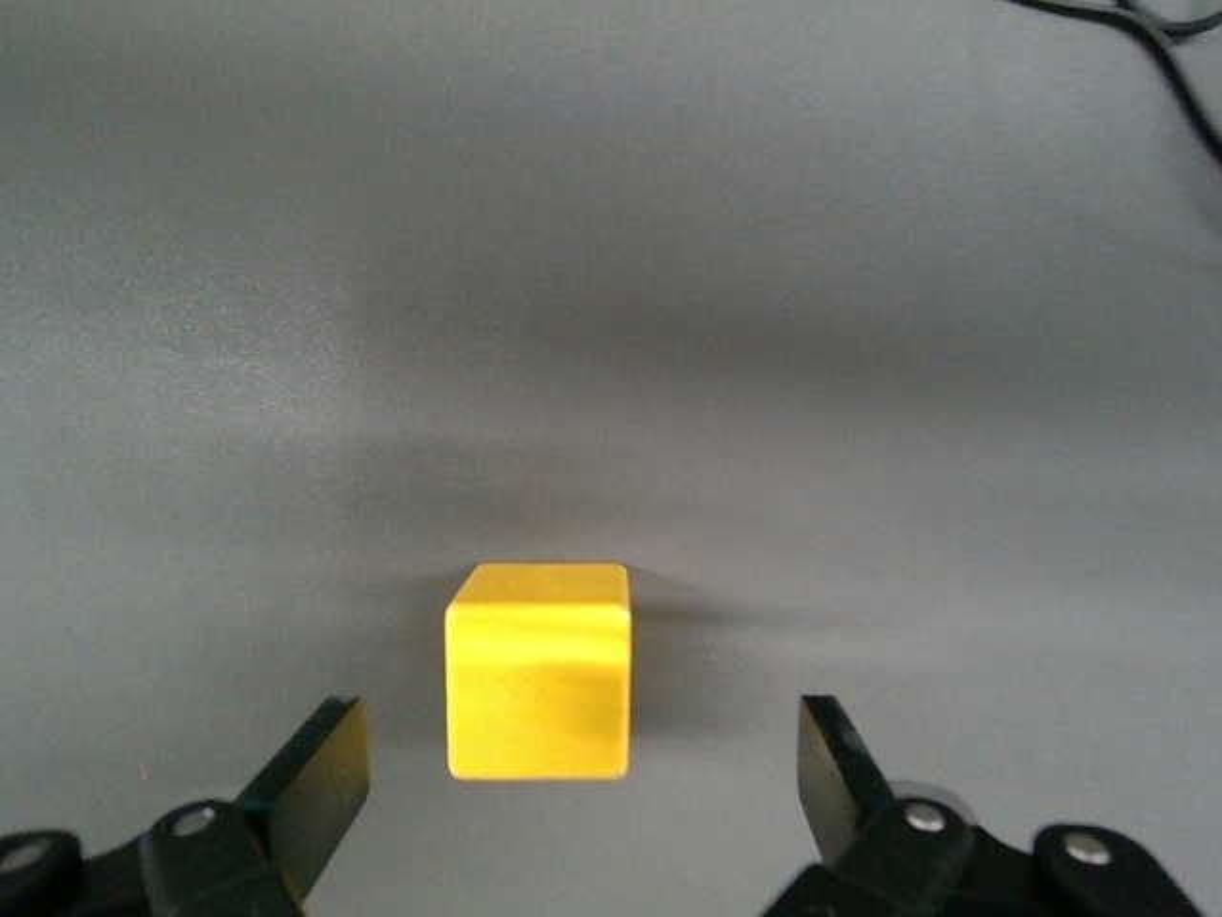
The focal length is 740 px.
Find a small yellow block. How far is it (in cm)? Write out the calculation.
Location: (537, 631)
Edge pixels: (447, 671), (629, 671)
Apparent size = 629 - 447 = 182 px
Physical size ~ 4.7 cm
Depth = focal length * physical size / apparent size = 740 * 4.7 / 182 = 19.1 cm
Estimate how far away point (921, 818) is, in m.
0.103
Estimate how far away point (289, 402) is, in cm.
24.0
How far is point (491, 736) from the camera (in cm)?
19.5
